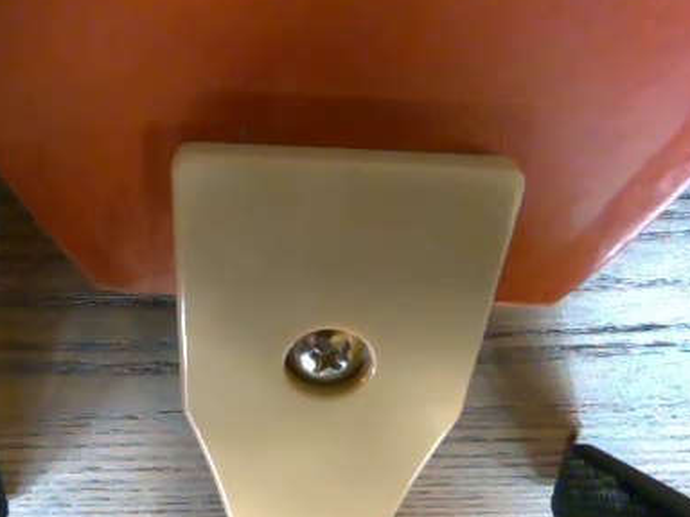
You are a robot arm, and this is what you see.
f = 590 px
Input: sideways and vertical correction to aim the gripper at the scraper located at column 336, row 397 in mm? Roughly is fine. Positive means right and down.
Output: (7, -29)
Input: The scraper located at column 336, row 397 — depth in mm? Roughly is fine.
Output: 68
